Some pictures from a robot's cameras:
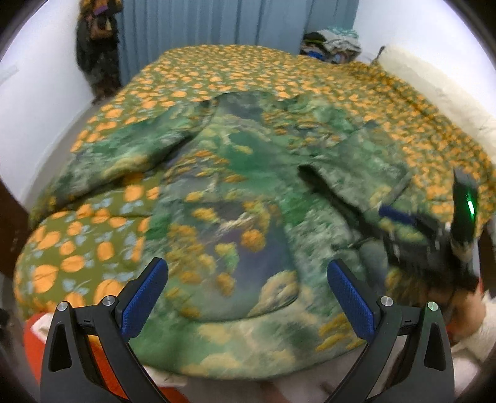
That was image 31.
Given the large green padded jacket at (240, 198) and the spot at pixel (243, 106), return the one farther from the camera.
the spot at pixel (243, 106)
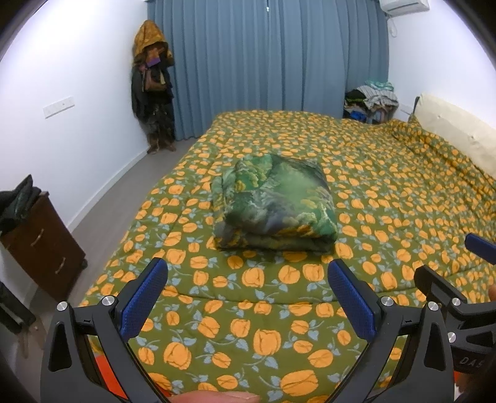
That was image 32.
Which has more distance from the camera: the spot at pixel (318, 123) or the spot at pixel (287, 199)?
the spot at pixel (318, 123)
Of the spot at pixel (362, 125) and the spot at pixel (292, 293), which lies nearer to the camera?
the spot at pixel (292, 293)
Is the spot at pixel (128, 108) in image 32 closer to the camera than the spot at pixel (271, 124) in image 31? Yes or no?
no
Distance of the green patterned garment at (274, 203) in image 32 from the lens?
approximately 32.7cm
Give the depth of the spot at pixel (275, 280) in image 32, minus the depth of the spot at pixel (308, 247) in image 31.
9.6cm
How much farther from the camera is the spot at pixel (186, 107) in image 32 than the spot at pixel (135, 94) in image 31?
172.9cm
